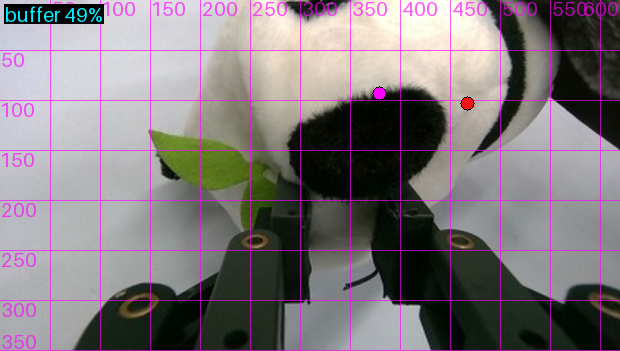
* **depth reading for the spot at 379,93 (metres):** 0.094
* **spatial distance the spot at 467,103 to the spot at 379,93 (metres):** 0.037
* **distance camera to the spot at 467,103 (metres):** 0.110
